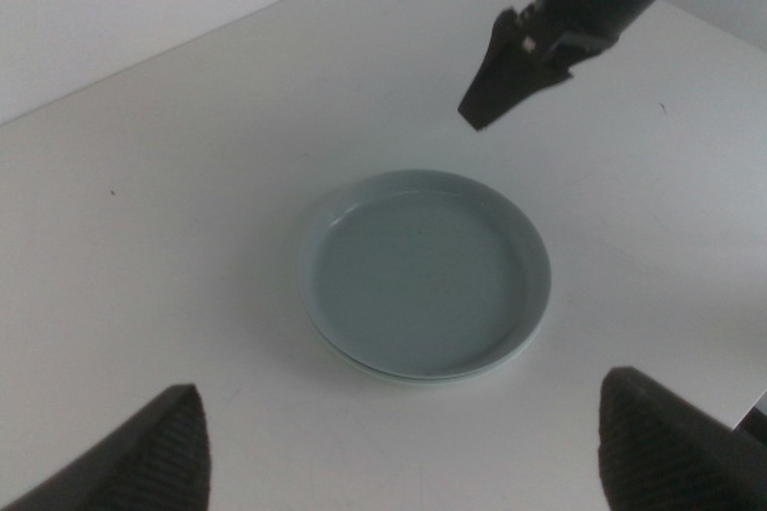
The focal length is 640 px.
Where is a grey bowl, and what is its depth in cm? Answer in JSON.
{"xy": [425, 269], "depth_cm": 48.6}
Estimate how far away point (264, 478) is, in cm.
40.4
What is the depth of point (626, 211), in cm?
54.2
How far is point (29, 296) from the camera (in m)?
0.488
